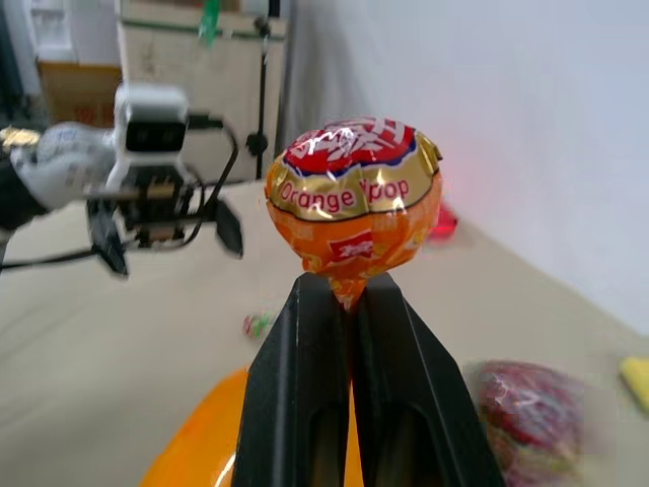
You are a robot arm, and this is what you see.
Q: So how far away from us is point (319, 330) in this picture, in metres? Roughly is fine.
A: 0.07
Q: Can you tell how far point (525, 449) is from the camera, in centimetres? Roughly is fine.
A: 34
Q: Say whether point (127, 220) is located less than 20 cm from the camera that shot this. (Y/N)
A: N
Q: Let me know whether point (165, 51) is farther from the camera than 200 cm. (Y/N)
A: N
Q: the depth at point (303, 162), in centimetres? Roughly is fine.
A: 7
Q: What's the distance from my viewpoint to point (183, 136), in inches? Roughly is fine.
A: 11
